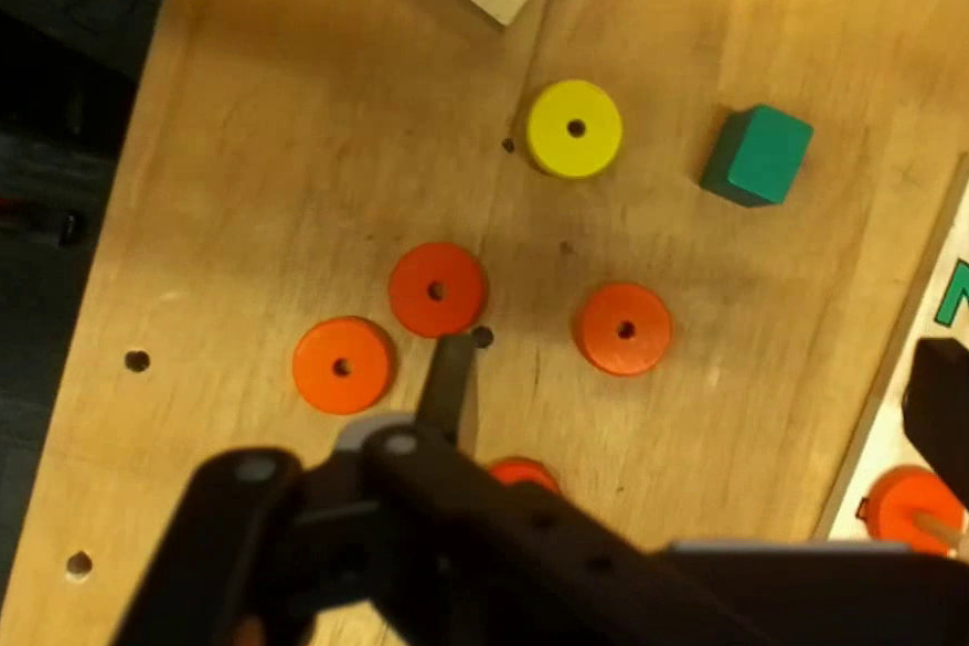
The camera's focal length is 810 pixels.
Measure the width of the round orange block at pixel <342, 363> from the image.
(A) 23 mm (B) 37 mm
B
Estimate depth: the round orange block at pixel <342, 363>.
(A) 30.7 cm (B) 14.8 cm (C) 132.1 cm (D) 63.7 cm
A
